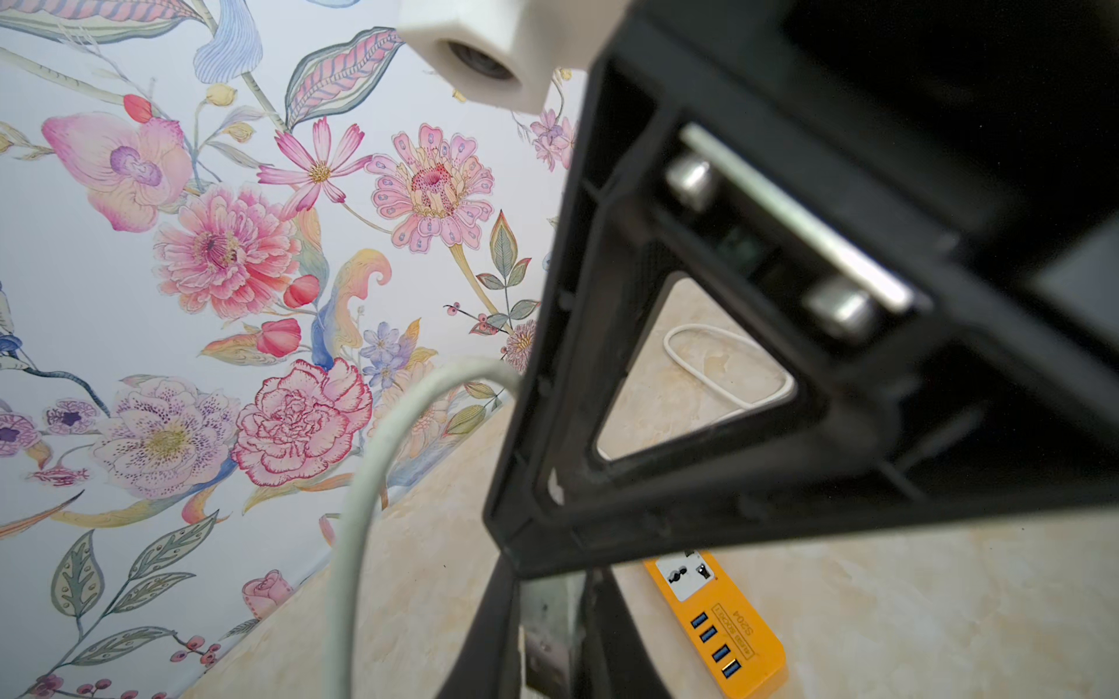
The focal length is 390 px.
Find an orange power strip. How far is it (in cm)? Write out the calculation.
Location: (740, 649)
Opposite edges: (689, 639), (748, 602)
Size in pixels = sqrt((748 - 689)^2 + (639 - 602)^2) = 70 px
Real size: about 5.0 cm
Depth = focal length * real size / size in pixels = 390 * 5.0 / 70 = 27.9 cm
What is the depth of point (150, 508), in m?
0.41
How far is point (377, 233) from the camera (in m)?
0.46
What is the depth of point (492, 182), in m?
0.53
